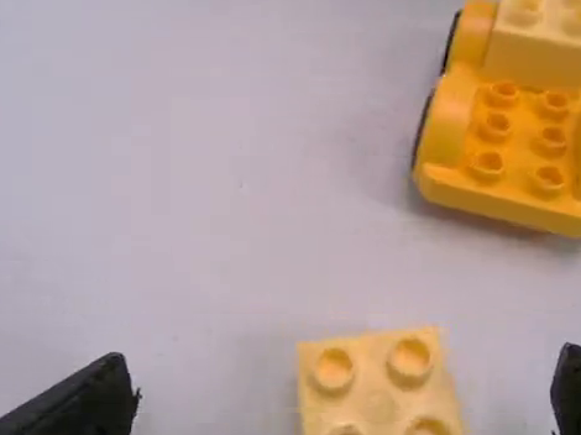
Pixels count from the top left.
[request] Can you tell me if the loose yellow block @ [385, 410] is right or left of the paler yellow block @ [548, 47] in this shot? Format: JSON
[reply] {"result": "left"}
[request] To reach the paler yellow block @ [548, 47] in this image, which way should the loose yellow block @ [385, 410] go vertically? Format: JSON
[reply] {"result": "up"}
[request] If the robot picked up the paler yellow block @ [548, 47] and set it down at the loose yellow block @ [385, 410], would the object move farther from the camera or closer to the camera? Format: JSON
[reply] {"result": "closer"}
